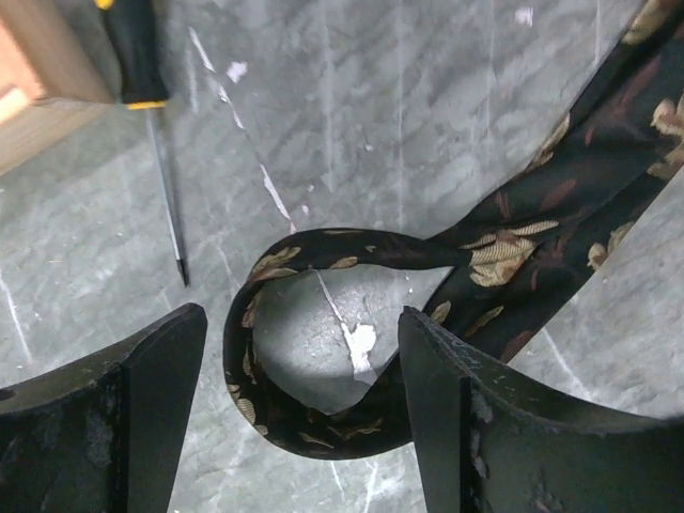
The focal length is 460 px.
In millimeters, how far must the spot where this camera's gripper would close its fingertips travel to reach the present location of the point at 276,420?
65

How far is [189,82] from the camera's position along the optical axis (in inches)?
7.08

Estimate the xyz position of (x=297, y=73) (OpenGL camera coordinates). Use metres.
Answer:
(-0.018, 0.072, -0.181)

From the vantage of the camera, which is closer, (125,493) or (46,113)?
(125,493)

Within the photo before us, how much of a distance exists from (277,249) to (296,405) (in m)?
0.074

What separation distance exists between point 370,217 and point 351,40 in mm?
70

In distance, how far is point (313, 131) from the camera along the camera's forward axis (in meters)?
0.186

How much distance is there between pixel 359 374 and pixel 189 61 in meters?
0.153

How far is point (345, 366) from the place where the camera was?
0.214 m

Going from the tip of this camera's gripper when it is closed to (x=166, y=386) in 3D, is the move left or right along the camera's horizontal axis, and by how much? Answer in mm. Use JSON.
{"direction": "left", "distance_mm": 28}

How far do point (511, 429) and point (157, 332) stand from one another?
8.3 centimetres

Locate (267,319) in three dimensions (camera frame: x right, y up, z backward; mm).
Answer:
(-34, -28, -207)

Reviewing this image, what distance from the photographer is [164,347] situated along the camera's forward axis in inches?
4.21

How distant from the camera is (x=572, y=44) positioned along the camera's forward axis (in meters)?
0.181

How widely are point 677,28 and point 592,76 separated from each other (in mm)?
28

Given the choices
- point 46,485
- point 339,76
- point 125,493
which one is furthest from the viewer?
point 339,76

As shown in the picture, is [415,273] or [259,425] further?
[415,273]

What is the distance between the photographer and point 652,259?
0.671 feet

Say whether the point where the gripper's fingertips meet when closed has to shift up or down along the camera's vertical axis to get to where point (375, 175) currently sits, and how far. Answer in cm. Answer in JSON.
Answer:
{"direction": "up", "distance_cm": 5.2}

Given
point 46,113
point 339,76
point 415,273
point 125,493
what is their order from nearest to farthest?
point 125,493, point 46,113, point 339,76, point 415,273

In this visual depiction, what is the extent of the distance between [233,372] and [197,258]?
0.053 meters

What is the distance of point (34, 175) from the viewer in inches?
7.37

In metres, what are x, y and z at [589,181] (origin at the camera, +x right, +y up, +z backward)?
(0.094, 0.029, -0.179)

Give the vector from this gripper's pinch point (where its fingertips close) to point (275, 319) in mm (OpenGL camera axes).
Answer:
(-16, -10, -58)

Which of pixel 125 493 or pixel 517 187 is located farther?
pixel 517 187

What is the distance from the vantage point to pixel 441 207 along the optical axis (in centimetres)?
19.6

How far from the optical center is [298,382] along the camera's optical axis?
216 mm
